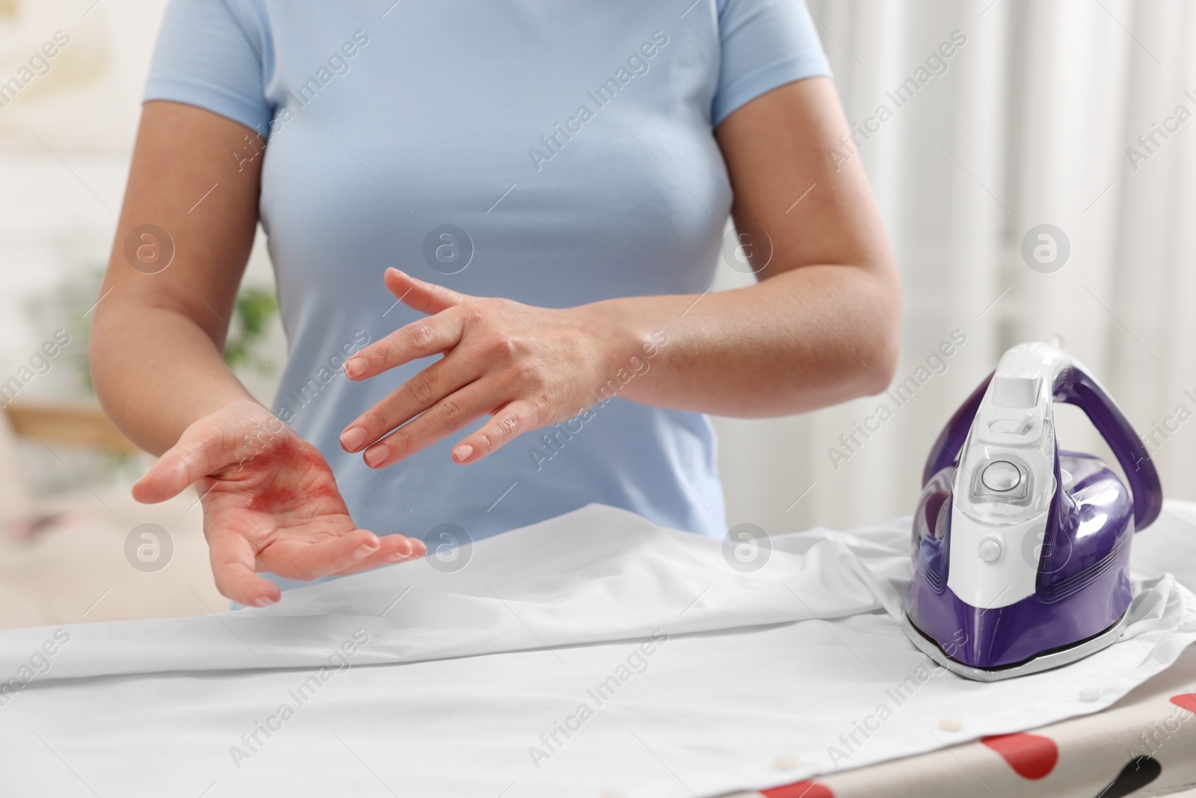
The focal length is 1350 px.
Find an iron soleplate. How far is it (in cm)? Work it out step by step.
Position in the image: (1022, 666)
Endpoints: (926, 654), (1120, 636)
Apparent size = sqrt((1120 - 926)^2 + (654 - 636)^2) = 195 px
Real size ≈ 11.2 cm
Distance = focal length * real size / apparent size = 1350 * 11.2 / 195 = 77.5 cm
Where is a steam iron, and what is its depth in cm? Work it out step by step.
Position in the image: (1025, 526)
Endpoints: (992, 681), (1064, 353)
Apparent size = sqrt((1064 - 992)^2 + (681 - 353)^2) = 336 px
Real size ≈ 19.6 cm
Distance = focal length * real size / apparent size = 1350 * 19.6 / 336 = 78.8 cm
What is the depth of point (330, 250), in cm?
100.7
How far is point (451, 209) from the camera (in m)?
1.01
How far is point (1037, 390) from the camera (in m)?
0.81
